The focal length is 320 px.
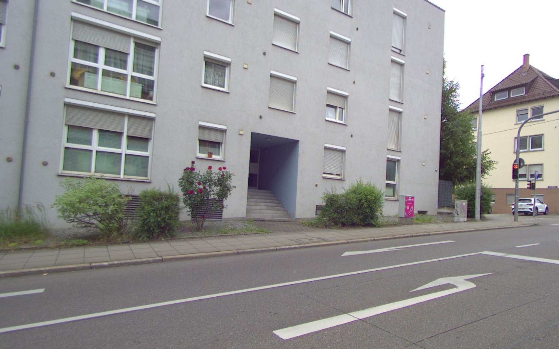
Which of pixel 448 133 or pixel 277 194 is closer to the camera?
pixel 277 194

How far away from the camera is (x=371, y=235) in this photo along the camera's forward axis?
1079cm

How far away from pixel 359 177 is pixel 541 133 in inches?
1066

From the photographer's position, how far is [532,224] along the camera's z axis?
51.8 feet

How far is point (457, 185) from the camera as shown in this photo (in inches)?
757

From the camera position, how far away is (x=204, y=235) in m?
9.66

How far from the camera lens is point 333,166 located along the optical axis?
53.5 ft

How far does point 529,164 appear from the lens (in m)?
32.8

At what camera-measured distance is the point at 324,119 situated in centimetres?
1586

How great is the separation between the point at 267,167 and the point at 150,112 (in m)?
7.20

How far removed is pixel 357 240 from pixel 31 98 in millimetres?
10973

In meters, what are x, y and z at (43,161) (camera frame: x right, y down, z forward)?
(-7.41, -0.39, 10.07)

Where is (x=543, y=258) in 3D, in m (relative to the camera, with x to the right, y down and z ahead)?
(5.87, 1.80, 7.05)

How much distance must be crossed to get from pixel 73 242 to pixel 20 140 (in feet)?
13.4

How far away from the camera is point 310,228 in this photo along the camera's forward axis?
11.7 m

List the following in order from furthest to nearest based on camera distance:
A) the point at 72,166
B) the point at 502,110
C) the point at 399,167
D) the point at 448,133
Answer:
the point at 502,110, the point at 448,133, the point at 399,167, the point at 72,166

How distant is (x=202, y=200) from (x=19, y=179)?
224 inches

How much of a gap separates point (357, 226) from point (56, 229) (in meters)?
10.4

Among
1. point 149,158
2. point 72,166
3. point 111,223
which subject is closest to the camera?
point 111,223

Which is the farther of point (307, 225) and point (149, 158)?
point (307, 225)

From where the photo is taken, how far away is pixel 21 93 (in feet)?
32.4

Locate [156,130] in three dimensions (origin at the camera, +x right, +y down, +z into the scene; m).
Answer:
(-4.51, -1.57, 11.84)
